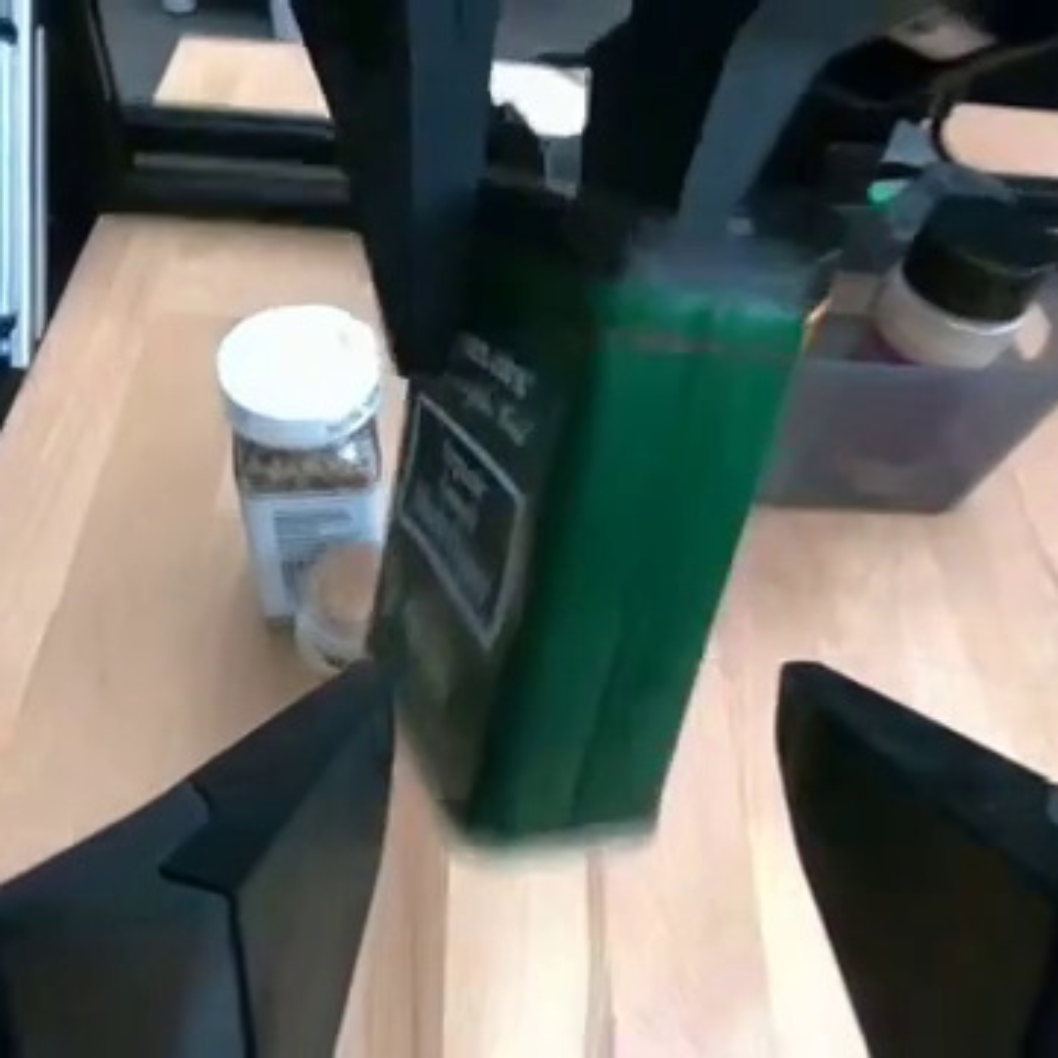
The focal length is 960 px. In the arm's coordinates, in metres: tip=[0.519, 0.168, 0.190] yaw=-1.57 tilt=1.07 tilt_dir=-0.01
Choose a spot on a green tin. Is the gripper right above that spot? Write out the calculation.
Green tin: pixel (580, 530)
Spot straight below the gripper: (588, 701)
Offset right in the picture: about -0.002 m
Offset up in the picture: about 0.010 m
Picture right, in the arm's axes = (cos(yaw), sin(yaw)) = (cos(-1.57), sin(-1.57)) = (0.001, -1.000)
Picture up, in the arm's axes = (-sin(yaw), cos(yaw)) = (1.000, 0.001)
Move = offset right * picture right + offset up * picture up = -0.002 * (0.001, -1.000) + 0.010 * (1.000, 0.001) = (0.010, 0.002) m
New position = tip + move = (0.519, 0.168) + (0.010, 0.002) = (0.529, 0.170) m
Length of the move = sqrt(0.010^2 + 0.002^2) = 0.010 m
Lined up (within 0.02 m)? 0.010 < 0.02, so yes
